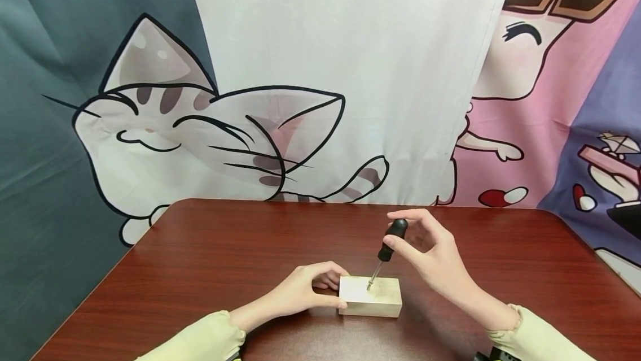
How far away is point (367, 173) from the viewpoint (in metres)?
0.617

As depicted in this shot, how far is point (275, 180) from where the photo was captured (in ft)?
2.154

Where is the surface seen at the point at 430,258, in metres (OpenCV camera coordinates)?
(0.137, 0.108, 0.324)

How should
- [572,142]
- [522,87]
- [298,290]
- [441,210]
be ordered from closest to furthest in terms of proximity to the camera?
[298,290], [522,87], [572,142], [441,210]

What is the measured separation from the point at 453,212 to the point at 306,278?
0.456 m

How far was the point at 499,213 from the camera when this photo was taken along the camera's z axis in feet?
2.147

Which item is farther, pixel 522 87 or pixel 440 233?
pixel 522 87

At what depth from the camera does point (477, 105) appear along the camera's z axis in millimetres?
500

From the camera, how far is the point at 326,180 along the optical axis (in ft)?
2.107

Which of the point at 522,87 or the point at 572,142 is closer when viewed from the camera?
the point at 522,87

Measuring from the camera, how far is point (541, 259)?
527 millimetres

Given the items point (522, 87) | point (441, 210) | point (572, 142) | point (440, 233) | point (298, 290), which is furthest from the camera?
point (441, 210)

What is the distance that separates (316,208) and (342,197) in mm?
79

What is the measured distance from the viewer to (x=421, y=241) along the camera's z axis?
0.381 metres

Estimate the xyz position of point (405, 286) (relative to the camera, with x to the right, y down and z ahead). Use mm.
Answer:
(158, 218, 485)

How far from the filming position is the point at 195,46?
1.528 ft

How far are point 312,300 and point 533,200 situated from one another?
0.613m

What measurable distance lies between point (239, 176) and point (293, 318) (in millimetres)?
370

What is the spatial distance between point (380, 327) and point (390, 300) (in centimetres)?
5.7

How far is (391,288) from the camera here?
1.439 feet

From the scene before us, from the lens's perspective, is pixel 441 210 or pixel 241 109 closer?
pixel 241 109

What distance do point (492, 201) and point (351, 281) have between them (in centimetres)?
46.5

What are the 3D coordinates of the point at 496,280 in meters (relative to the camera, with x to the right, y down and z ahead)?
(0.334, 0.209, 0.484)
